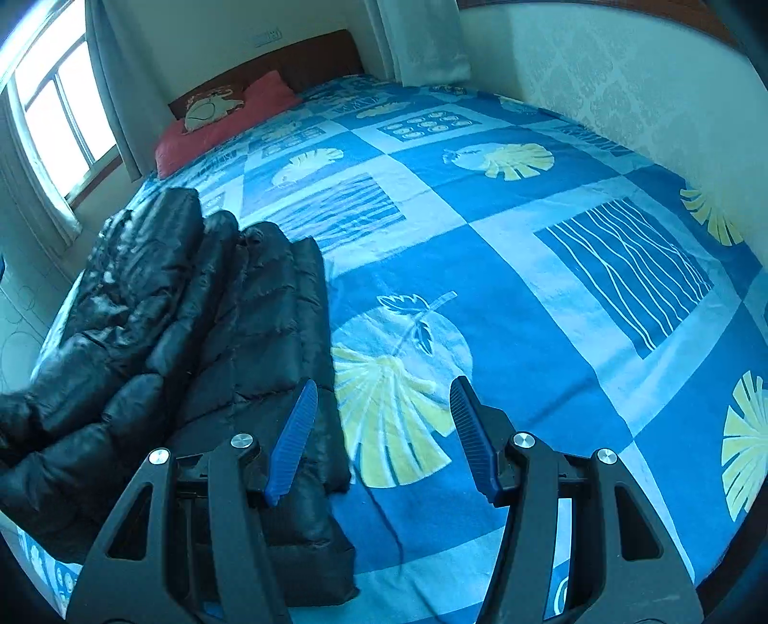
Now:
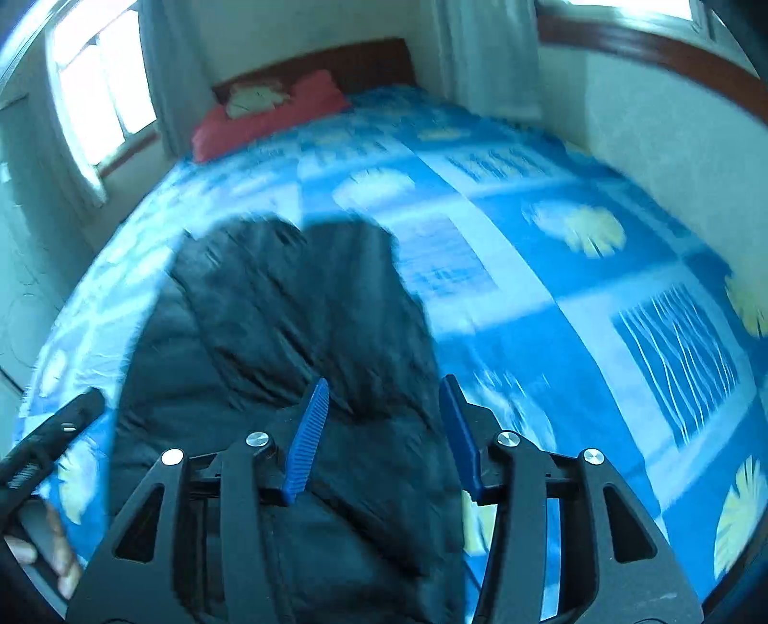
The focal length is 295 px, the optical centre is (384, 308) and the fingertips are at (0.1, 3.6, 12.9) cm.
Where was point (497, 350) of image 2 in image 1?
[403, 275]
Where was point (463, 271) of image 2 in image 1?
[375, 214]
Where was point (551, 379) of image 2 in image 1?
[464, 294]
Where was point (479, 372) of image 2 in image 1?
[384, 298]
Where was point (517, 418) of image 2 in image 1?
[425, 336]
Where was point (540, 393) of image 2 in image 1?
[450, 309]
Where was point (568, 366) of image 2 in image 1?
[483, 280]
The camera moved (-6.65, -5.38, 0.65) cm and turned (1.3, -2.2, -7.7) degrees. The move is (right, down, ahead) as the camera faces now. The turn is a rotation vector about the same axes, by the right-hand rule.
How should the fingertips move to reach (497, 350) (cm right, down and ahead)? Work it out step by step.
Match in image 1: (403, 275)
Lens distortion: too large to triangulate
Depth ~ 23.0 cm
Right of the camera ~ 9.3 cm
Down from the camera ~ 3.5 cm
Offset = (right, down, depth) - fingertips = (9.3, 3.5, 23.0) - (0.1, 3.6, 12.9) = (9.2, -0.1, 10.1) cm
Would the fingertips close on that exact spot? no
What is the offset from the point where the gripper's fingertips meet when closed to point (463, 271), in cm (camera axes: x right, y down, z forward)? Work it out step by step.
Match in image 1: (375, 214)
Lens distortion: small
With the camera's turn undone = (375, 214) rotated by (-1.3, 2.2, 7.7) degrees = (398, 222)
Shift in x = 398 - 463 = -65 px
Pixels from centre = 398 - 384 = 14 px
Depth = (focal length * move right - pixels from centre * move ahead) / shift = (295 * (-6.65) - 14 * 0.65) / (-65) = (-1961.75 - 9.1) / (-65) = -1970.85 / (-65) = 30.3 cm
Right of the camera ~ 8.3 cm
Down from the camera ~ -4.0 cm
Offset = (right, down, depth) - fingertips = (8.3, -4.0, 30.3) - (0.1, 3.6, 12.9) = (8.2, -7.6, 17.4) cm
Would the fingertips close on that exact spot? no
